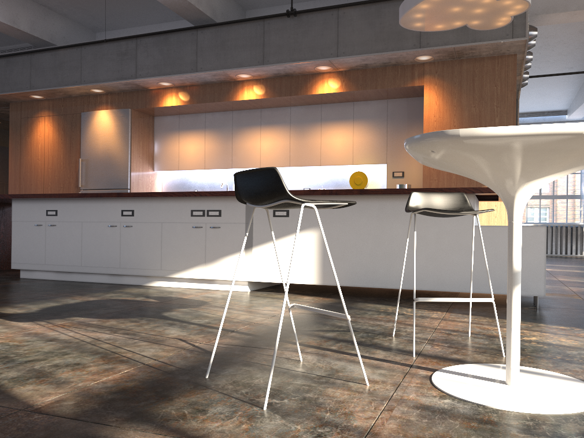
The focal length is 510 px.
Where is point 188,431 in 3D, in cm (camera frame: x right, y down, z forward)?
(-31, 63, 152)

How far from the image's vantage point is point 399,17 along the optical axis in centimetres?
496

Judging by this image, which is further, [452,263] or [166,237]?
[166,237]

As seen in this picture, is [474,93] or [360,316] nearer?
[360,316]

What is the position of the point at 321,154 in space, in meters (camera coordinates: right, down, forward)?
(0.43, -0.94, 7.46)

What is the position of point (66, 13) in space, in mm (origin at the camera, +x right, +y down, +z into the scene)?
(-3544, -3240, 8297)

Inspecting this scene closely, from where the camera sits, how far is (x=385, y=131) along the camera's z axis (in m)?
7.11

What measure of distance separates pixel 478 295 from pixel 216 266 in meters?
2.54

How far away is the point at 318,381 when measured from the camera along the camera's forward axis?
203 cm

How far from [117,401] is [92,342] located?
3.31 feet

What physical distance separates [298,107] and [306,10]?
1553mm

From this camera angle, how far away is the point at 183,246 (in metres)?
5.18

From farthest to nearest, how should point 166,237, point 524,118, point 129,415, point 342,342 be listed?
point 524,118, point 166,237, point 342,342, point 129,415

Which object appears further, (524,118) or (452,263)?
(524,118)

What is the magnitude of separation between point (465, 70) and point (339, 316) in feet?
16.7

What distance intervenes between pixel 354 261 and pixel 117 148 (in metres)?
5.07

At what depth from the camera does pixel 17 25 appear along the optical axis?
7666mm

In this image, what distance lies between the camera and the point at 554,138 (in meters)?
1.60

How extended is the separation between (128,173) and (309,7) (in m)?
3.70

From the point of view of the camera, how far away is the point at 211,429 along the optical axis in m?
1.53

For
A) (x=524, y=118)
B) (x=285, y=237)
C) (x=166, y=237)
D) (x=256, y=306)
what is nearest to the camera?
(x=256, y=306)

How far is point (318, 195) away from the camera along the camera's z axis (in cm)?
459

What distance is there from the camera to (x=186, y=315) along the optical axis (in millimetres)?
3557
